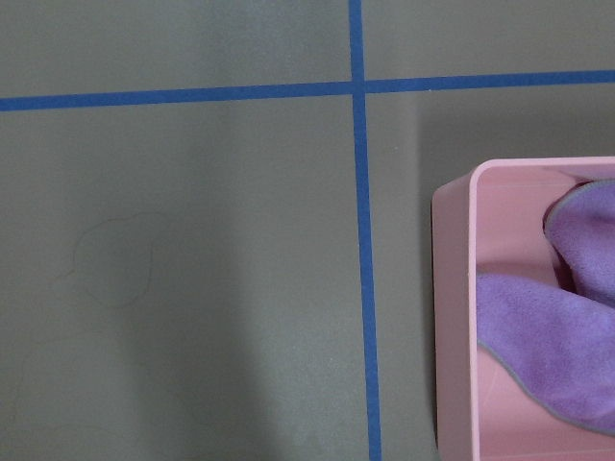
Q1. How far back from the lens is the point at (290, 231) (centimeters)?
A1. 35.1 centimeters

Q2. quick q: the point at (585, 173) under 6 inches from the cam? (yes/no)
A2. No

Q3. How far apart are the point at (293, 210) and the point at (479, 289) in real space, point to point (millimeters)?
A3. 154 millimeters

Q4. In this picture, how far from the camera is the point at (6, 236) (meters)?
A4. 0.345 meters

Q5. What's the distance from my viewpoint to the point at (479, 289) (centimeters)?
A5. 33.5 centimeters

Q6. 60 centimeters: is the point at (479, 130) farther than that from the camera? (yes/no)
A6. No

